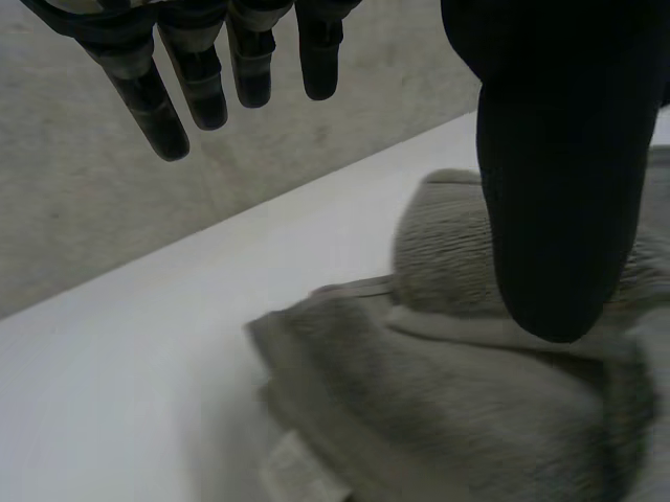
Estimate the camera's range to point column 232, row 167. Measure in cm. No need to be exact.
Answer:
65 cm
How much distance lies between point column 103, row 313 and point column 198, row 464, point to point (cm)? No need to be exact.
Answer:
29 cm
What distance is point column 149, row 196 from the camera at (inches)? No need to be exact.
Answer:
23 in
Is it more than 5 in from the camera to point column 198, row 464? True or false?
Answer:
True
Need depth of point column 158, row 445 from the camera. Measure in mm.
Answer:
294 mm
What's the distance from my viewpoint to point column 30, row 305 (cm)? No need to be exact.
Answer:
55 cm
